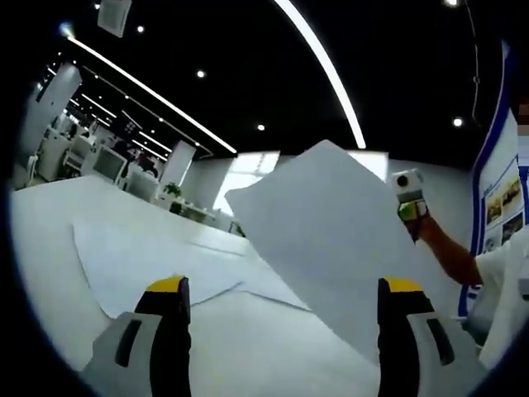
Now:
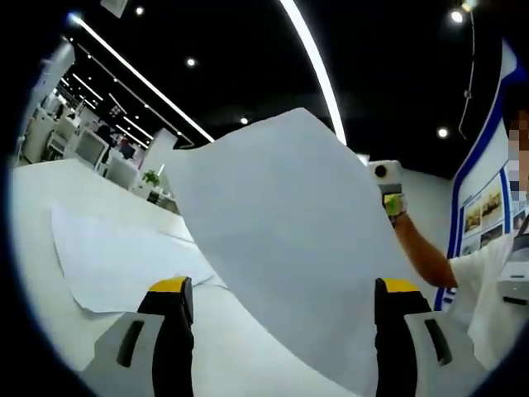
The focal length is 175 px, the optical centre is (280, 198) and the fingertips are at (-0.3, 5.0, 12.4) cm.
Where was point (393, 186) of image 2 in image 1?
[413, 193]
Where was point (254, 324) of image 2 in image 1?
[280, 323]
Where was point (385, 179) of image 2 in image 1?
[406, 188]
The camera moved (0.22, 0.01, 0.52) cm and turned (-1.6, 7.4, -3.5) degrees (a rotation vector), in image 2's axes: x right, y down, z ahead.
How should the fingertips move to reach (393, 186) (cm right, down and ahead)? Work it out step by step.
Match in image 1: (413, 193)
Lens distortion: too large to triangulate
Estimated depth ≈ 26.6 cm
Right of the camera ≈ 20.3 cm
Down from the camera ≈ -2.2 cm
From the fingertips = (right, down, depth) − fingertips = (20.3, -2.2, 26.6) − (-0.3, 5.0, 12.4) = (20.6, -7.2, 14.2) cm
Would the fingertips close on that exact spot? no
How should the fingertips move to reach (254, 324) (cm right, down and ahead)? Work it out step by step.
Match in image 1: (280, 323)
Lens distortion: too large to triangulate
Estimated depth ≈ 17.7 cm
Right of the camera ≈ -3.3 cm
Down from the camera ≈ 16.0 cm
From the fingertips = (right, down, depth) − fingertips = (-3.3, 16.0, 17.7) − (-0.3, 5.0, 12.4) = (-3.0, 11.0, 5.3) cm
Would the fingertips close on that exact spot? no
